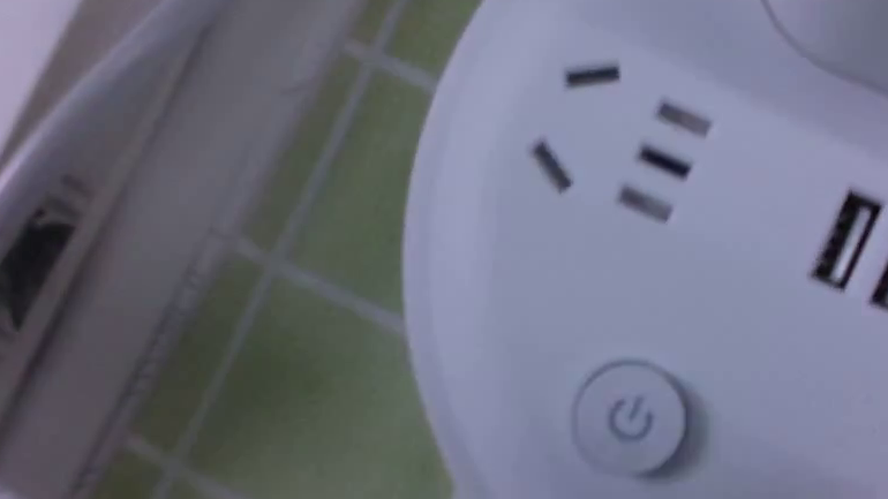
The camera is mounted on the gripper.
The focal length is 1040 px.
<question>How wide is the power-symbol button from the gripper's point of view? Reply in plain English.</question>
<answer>1.7 cm wide.</answer>
